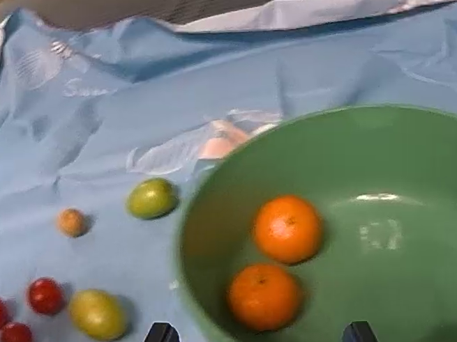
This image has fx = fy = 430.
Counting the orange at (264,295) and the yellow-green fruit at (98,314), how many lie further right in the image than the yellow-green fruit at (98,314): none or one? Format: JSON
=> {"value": "one"}
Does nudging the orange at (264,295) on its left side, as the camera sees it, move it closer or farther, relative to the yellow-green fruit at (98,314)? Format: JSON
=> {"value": "farther"}
